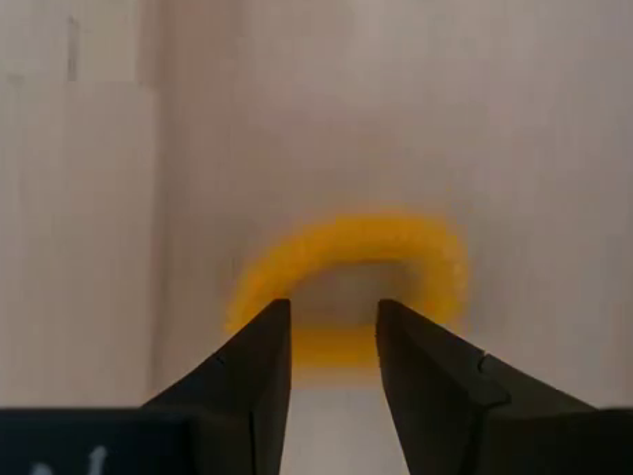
**Question:** Tell me how far into the scene pixel 102,157 sits, measured from the camera. (in cm)
**Answer:** about 11.8 cm

**Question:** How far is pixel 384,460 from pixel 509,326 (cm)?
**Answer:** about 5.8 cm

**Question:** Give me the range from the camera to pixel 19,326. (in cm)
**Answer:** about 12.8 cm

**Question:** So how far away from us is pixel 350,230 in this picture (cm)?
**Answer:** about 12.6 cm

**Question:** In this picture, how far from the camera is pixel 390,148 (cm)?
**Answer:** about 12.6 cm

**Question:** How far does pixel 336,265 lie from the point of view of this shot (cm)?
**Answer:** about 12.7 cm

**Question:** Depth estimate for pixel 509,326, please. (in cm)
**Answer:** about 13.8 cm

